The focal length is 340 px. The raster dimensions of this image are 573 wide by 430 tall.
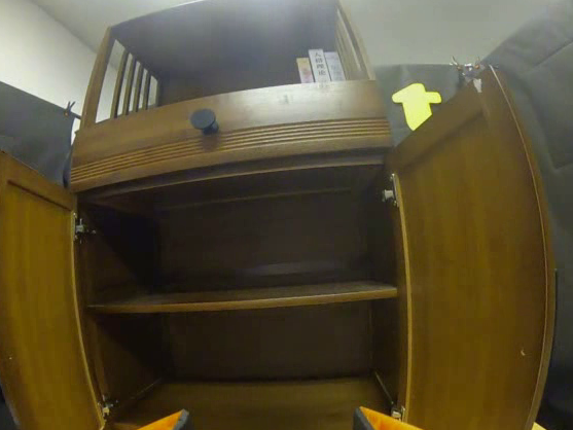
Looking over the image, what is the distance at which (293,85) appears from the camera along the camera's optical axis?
53.1 centimetres

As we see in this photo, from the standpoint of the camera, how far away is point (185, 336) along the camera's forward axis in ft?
2.655

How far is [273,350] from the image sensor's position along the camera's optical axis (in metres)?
0.794

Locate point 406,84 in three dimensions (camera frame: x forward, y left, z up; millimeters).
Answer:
(1289, -522, 665)

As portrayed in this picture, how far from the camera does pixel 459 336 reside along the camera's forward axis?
28.6cm

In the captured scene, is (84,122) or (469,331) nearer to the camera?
(469,331)

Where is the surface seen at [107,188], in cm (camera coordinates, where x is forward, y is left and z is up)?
(51.2, 30.6, 6.2)

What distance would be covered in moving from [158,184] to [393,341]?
49.7cm

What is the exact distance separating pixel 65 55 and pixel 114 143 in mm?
1993

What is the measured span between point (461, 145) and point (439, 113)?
5.7 cm

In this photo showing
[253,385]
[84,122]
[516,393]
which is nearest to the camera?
[516,393]

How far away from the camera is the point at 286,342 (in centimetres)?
79.7

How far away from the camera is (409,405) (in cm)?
38.6

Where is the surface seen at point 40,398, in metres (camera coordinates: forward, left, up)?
(0.287, 0.337, -0.265)

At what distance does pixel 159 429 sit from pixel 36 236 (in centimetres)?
41.9

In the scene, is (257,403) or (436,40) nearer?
(257,403)

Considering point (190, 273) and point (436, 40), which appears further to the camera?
point (436, 40)

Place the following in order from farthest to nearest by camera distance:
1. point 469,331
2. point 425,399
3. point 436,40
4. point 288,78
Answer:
point 436,40 → point 288,78 → point 425,399 → point 469,331

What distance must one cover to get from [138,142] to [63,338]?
0.388 meters

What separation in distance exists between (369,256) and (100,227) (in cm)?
58.8

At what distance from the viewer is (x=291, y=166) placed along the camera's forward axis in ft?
1.637

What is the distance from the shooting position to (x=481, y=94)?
231mm

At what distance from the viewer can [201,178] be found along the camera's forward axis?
1.661ft
